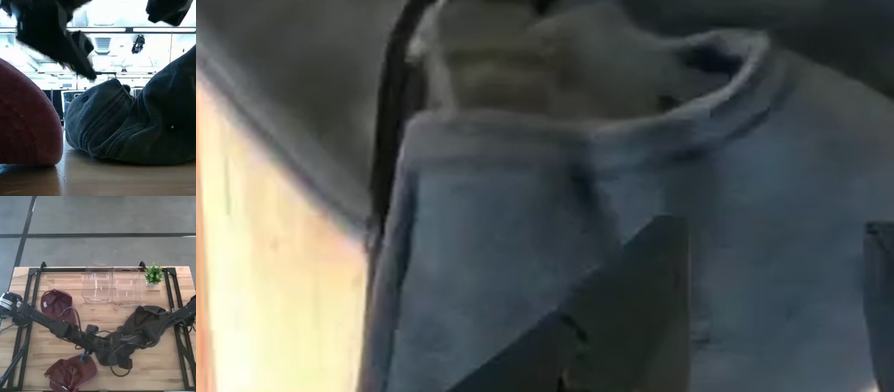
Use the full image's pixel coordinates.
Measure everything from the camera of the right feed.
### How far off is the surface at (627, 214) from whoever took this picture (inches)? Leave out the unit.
5.1

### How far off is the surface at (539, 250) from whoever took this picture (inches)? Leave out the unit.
5.2

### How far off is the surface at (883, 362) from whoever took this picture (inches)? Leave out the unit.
3.6

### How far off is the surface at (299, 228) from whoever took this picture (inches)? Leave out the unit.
8.0

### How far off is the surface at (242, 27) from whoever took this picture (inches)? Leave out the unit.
7.6

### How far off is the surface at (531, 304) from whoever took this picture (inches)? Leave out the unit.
5.2

